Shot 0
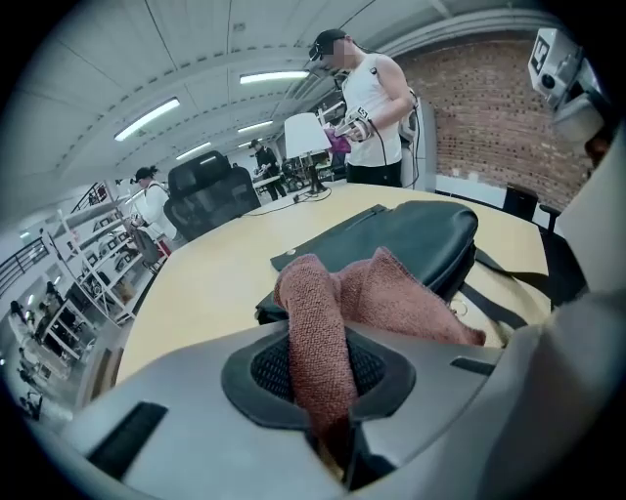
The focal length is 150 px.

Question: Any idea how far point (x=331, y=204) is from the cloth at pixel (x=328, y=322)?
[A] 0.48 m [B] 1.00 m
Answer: A

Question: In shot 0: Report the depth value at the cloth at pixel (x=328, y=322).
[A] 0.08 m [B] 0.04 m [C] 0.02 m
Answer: A

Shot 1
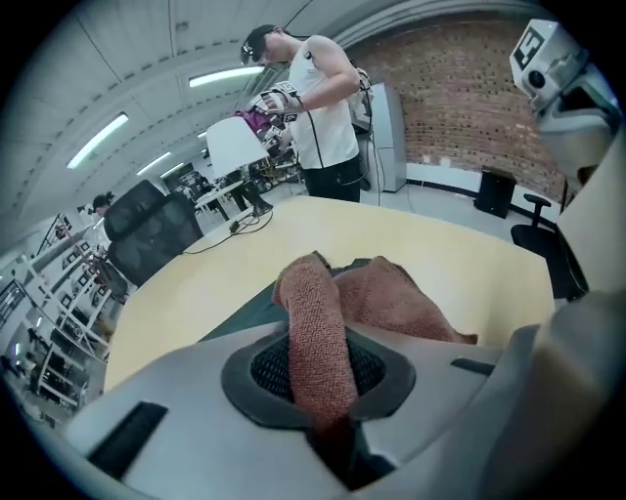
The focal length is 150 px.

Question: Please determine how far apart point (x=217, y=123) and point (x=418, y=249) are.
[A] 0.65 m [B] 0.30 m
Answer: A

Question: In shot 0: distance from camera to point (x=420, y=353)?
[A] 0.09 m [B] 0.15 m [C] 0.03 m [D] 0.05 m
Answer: D

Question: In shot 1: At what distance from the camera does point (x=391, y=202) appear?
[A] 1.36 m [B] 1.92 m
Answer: B

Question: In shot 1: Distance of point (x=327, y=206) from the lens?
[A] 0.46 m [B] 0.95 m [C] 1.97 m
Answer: A

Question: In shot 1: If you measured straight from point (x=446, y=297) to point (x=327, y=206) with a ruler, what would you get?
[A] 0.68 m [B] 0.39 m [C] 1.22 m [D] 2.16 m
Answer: B

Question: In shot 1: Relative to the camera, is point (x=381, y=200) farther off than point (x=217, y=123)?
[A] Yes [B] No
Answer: A

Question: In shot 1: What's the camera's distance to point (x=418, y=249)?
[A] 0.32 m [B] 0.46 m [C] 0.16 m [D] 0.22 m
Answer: D

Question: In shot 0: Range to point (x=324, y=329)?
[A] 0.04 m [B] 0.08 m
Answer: B

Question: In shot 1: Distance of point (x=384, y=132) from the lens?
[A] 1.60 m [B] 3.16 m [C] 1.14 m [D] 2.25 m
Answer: A

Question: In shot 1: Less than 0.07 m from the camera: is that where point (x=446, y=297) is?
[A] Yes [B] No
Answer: B

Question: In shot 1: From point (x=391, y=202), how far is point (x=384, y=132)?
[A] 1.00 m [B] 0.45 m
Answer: A

